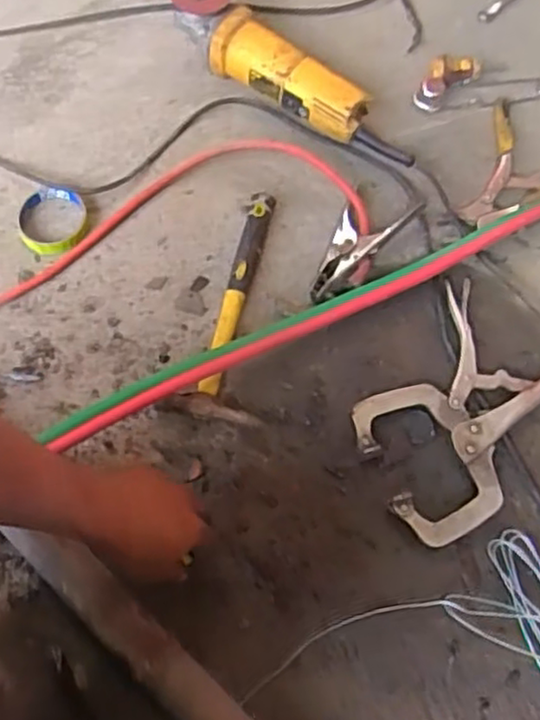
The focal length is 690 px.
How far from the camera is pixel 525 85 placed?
0.91 metres

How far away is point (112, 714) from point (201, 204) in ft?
1.81

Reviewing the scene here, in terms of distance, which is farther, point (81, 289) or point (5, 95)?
point (5, 95)

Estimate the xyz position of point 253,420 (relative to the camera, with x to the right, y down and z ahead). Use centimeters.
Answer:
(-1.8, 6.3, 70.8)

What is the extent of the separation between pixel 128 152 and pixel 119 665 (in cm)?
59.0

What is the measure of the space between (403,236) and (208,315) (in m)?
0.24

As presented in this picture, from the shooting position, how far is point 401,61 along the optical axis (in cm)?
90.9

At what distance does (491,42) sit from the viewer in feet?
3.08

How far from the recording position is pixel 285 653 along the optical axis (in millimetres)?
625

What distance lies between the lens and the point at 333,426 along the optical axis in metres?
0.71

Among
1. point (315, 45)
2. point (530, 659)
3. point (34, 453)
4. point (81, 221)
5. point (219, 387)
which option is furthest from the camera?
point (315, 45)

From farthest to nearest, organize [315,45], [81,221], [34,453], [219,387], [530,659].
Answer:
[315,45]
[81,221]
[219,387]
[530,659]
[34,453]

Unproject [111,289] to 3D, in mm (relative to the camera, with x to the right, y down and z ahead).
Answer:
(-181, -79, 774)

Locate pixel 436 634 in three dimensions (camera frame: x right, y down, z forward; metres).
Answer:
(0.151, 0.253, 0.637)

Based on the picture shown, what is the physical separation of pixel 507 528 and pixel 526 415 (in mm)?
121

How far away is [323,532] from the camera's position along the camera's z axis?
0.67 meters

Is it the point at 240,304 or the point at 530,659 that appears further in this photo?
the point at 240,304

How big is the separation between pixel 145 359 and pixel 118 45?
0.46m

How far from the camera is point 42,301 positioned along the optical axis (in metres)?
0.76

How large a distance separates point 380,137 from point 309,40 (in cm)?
17.5

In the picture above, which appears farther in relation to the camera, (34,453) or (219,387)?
(219,387)

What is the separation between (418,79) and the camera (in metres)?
0.90

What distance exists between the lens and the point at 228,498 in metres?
0.68
